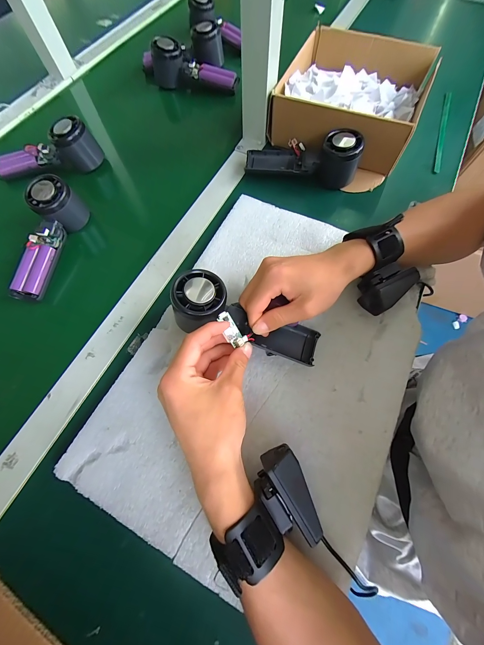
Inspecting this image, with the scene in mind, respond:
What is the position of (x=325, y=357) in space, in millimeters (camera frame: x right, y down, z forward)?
(94, 40, 286)

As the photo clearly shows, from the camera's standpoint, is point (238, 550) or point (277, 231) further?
point (277, 231)

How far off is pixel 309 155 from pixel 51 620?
584 mm

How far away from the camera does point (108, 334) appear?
30.7 centimetres

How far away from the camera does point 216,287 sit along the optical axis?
10.25 inches

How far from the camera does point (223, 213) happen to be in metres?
0.36

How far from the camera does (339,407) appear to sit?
26.3cm

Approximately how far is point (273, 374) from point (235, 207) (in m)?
0.24

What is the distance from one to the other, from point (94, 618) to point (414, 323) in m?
0.42

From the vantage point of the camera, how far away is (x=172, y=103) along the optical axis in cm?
51.5

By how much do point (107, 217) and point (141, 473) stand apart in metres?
0.76

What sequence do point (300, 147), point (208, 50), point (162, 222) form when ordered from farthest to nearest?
1. point (162, 222)
2. point (208, 50)
3. point (300, 147)

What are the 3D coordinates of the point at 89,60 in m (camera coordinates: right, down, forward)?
(-0.329, -0.564, 0.542)

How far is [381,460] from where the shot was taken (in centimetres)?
24.4

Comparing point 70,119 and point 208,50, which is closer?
point 70,119

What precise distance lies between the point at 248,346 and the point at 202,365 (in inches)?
1.92

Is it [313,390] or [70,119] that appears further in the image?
[70,119]

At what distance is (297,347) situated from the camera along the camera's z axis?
27.7 cm

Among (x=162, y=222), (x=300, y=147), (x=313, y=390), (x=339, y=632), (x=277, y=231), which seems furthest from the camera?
(x=162, y=222)

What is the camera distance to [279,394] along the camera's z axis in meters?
0.27

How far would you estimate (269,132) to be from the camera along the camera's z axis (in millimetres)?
404

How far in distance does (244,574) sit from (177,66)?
722mm

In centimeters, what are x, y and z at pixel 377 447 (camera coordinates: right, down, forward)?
(13.3, 12.3, 24.8)
